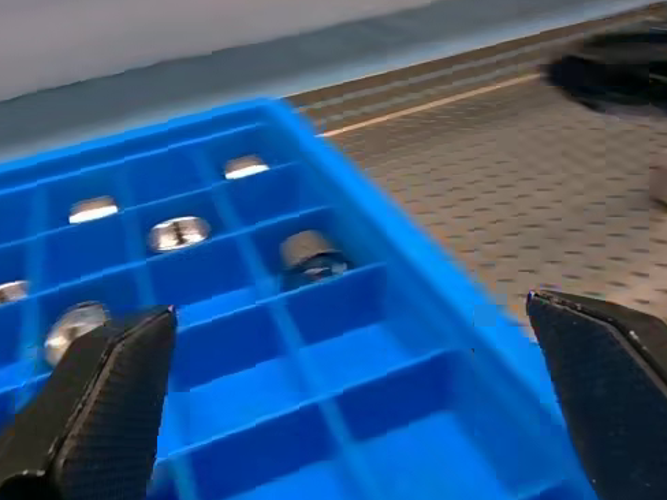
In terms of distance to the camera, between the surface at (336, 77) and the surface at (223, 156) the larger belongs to the surface at (336, 77).
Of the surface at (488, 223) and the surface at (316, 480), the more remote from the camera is the surface at (488, 223).
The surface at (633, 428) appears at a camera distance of seventy-five millimetres.
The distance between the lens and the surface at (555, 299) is ninety-eight millimetres.
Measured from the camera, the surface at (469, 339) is one hundred ninety-one millimetres away.
